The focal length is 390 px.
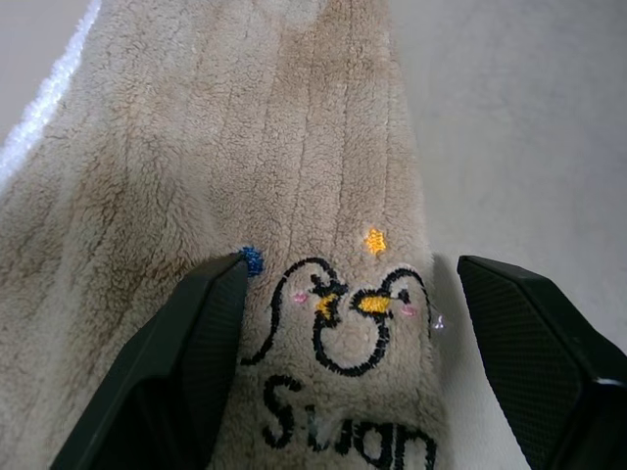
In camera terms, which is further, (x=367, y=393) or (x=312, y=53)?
(x=312, y=53)

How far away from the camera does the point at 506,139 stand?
0.135m

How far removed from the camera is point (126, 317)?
3.32 inches

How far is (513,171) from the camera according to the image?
130mm

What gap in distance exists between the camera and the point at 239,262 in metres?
0.087

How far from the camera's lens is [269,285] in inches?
3.83

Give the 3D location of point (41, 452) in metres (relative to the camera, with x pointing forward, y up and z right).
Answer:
(0.071, -0.040, -0.051)

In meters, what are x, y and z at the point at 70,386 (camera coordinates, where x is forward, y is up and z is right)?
(0.076, -0.030, -0.048)

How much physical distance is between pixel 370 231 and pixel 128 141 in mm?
70

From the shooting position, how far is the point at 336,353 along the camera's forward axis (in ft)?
0.291

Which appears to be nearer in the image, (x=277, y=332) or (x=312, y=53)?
(x=277, y=332)

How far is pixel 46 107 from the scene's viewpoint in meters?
0.106

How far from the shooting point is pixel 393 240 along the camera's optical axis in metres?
0.106

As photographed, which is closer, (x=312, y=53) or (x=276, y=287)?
(x=276, y=287)

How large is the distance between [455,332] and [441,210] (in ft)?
0.122

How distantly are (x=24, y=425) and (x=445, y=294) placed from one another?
0.098 meters

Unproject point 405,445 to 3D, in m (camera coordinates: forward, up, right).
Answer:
(0.082, -0.045, 0.019)

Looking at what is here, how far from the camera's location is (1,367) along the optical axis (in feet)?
0.250

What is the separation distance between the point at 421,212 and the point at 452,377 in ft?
0.151

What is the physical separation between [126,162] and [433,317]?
89 millimetres

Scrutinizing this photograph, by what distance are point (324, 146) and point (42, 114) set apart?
79mm
